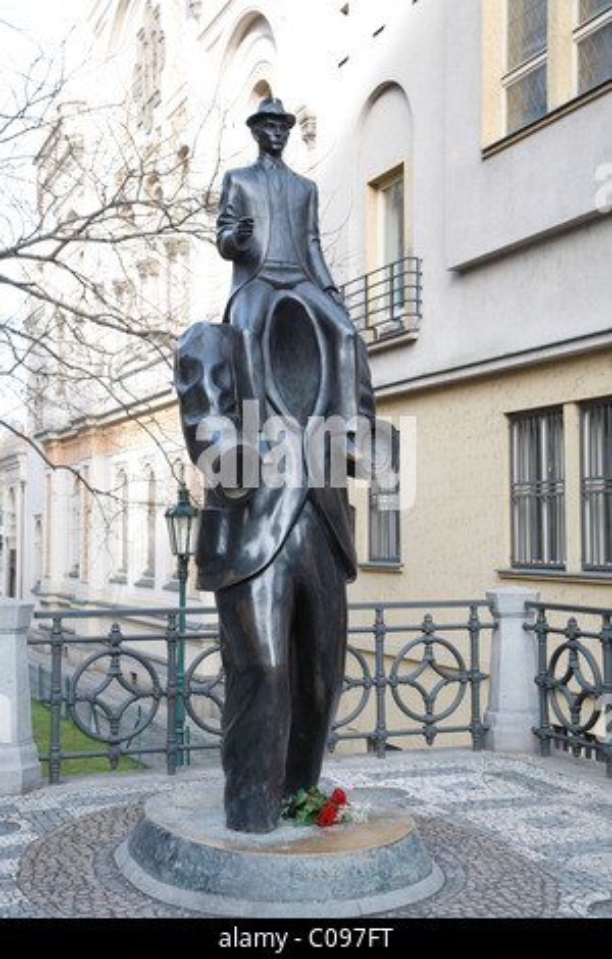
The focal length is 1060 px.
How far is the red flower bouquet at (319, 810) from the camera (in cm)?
506.2
